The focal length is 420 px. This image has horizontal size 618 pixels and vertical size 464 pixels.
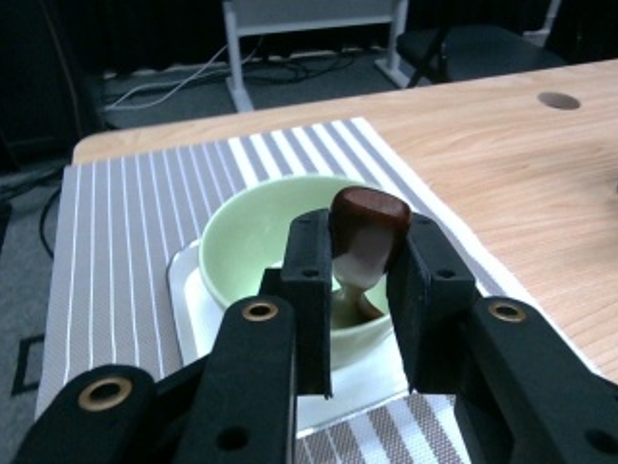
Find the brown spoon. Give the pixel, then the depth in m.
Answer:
(371, 219), 0.092 m

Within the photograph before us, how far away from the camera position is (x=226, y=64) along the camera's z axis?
6.655 ft

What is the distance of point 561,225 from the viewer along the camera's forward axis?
0.34 m

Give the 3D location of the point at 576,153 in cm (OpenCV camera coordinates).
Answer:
(27.3, -8.0, 41.8)

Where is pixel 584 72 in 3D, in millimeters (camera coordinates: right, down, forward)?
(383, -222, 569)

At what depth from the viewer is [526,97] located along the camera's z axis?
0.51 meters

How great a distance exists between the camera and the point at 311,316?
0.251ft

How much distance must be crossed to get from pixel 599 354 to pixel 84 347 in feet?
1.02

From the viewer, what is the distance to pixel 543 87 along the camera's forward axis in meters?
0.53

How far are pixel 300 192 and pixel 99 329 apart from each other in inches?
5.95

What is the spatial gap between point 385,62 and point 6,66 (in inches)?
60.67

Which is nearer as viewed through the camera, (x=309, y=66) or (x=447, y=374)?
(x=447, y=374)

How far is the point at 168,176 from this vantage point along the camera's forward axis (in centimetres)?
38.2

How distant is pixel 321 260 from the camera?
82mm

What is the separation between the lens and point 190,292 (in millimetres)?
280

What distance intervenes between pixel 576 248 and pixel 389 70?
1.85 m

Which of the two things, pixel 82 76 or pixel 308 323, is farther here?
pixel 82 76

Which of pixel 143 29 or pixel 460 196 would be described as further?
pixel 143 29
